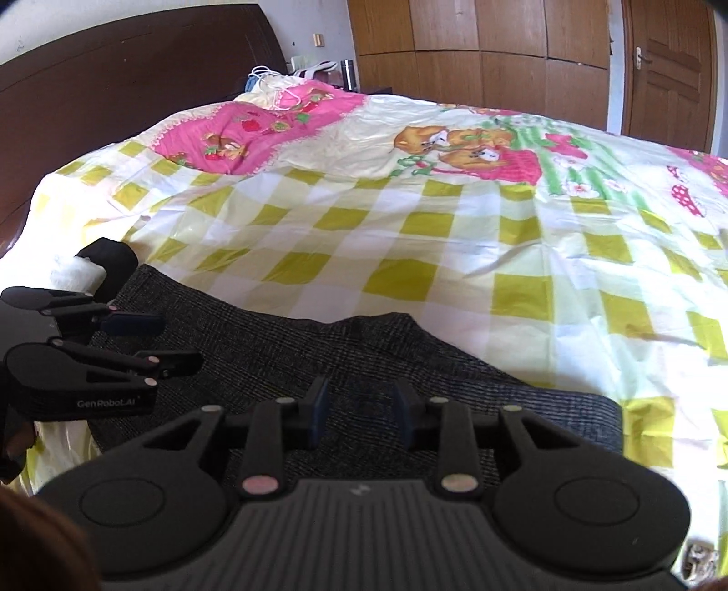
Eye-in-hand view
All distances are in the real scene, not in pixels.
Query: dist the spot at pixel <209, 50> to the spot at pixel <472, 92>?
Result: Approximately 160.7 cm.
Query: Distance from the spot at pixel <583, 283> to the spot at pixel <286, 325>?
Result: Approximately 26.7 cm.
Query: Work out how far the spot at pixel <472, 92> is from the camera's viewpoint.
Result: Approximately 176.7 cm.
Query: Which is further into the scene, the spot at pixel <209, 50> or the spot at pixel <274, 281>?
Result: The spot at pixel <209, 50>.
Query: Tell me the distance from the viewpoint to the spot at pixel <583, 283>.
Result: Approximately 26.7 cm.
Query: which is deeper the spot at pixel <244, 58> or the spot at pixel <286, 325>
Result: The spot at pixel <244, 58>.
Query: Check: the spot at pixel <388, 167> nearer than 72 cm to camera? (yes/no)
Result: Yes.
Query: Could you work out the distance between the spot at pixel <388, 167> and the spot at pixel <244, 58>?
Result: Approximately 99.0 cm.
